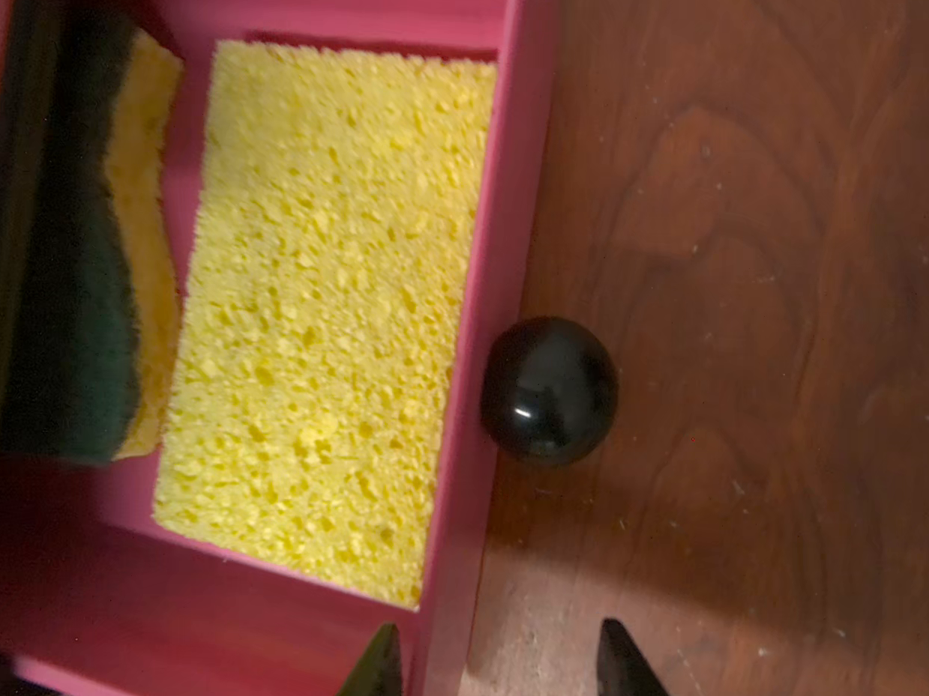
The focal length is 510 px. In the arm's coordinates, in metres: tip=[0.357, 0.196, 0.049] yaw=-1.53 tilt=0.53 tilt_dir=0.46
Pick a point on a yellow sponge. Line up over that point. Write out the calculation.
Yellow sponge: at (321, 314)
Going straight down, the gripper lands at: (539, 576)
Gap right in the image ≈ -0.051 m
Gap up in the image ≈ 0.062 m
Image right, in the arm's axes = (cos(yaw), sin(yaw)) = (cos(-1.53), sin(-1.53)) = (0.041, -0.999)
Image up, in the arm's axes = (-sin(yaw), cos(yaw)) = (0.999, 0.041)
Move = gap right · image right + gap up · image up = -0.051 · (0.041, -0.999) + 0.062 · (0.999, 0.041) = (0.060, 0.053) m
New position = tip + move = (0.357, 0.196) + (0.060, 0.053) = (0.417, 0.249) m
Distance to move = √(0.060² + 0.053²) = 0.080 m
Lined up to begin with (within 0.02 m)? 0.080 ≥ 0.02, so no
